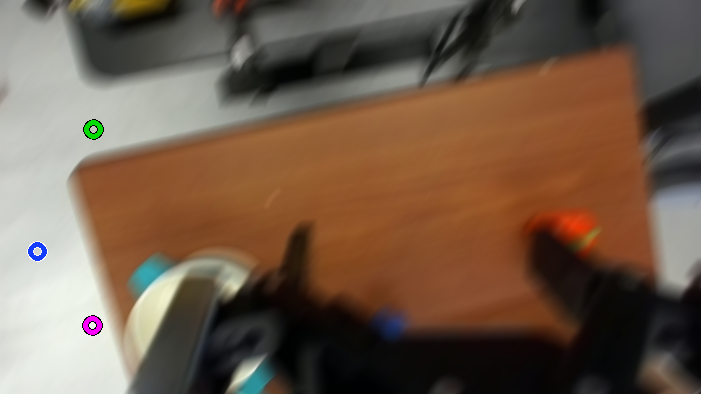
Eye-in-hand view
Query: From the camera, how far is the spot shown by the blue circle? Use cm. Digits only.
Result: 113.8
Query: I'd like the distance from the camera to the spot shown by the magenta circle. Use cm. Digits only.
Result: 117.8
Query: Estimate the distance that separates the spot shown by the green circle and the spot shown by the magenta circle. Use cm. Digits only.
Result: 56.9
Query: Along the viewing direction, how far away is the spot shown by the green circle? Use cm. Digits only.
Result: 111.5
